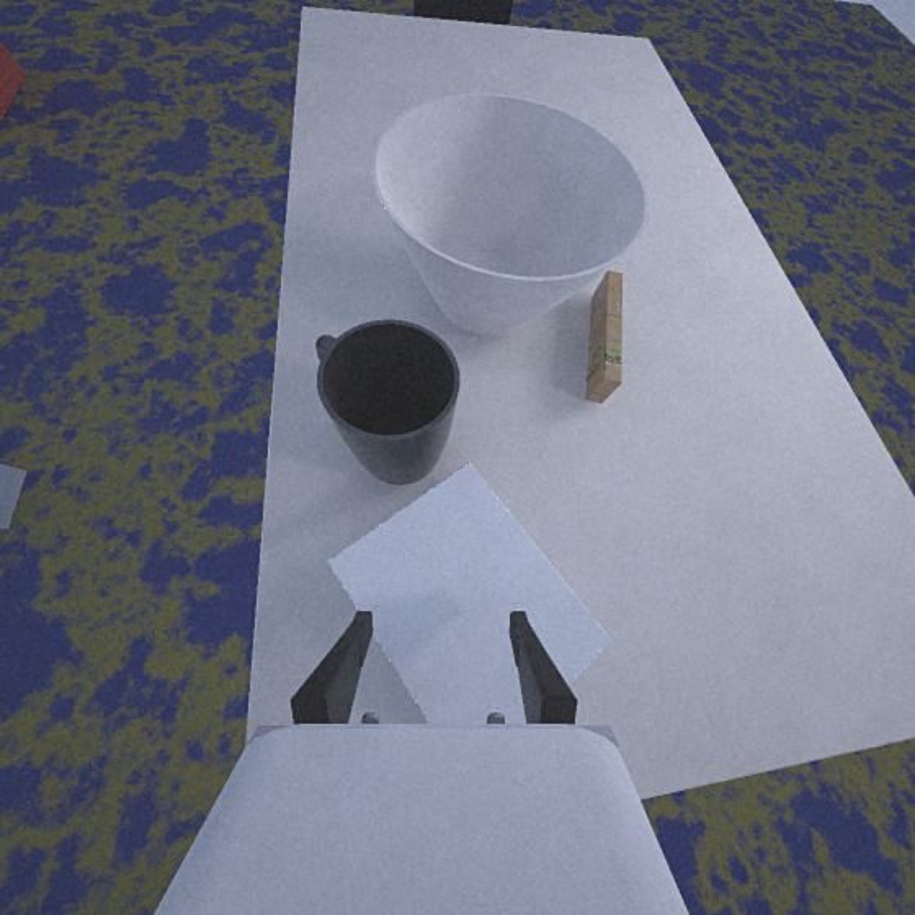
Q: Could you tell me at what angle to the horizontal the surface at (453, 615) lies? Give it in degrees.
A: 0°
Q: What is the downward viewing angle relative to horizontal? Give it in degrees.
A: 69°
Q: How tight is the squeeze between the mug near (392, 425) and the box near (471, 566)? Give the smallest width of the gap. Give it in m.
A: 0.017 m
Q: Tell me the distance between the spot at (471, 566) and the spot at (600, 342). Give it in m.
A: 0.222 m
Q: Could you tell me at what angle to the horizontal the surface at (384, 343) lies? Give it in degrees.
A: 90°
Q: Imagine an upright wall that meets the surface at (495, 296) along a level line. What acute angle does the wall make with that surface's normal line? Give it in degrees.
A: 67°
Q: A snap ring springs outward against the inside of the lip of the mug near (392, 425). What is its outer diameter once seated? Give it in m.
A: 0.067 m
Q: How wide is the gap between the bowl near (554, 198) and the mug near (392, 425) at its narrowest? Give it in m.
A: 0.046 m
